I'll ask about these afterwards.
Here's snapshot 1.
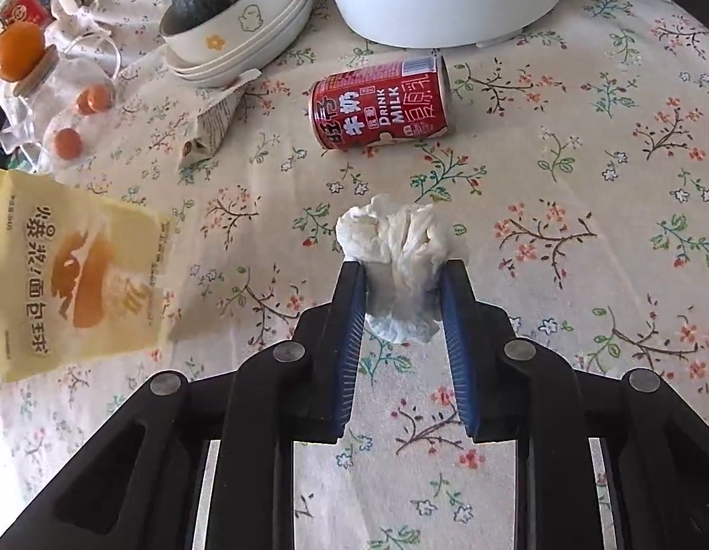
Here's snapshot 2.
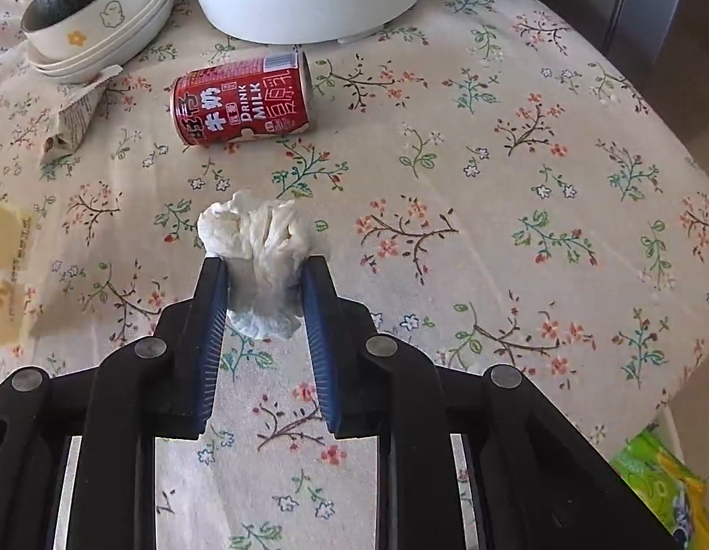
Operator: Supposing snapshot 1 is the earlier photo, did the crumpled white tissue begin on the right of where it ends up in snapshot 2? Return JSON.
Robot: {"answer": "yes"}
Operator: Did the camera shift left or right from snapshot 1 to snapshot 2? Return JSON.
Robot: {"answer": "right"}
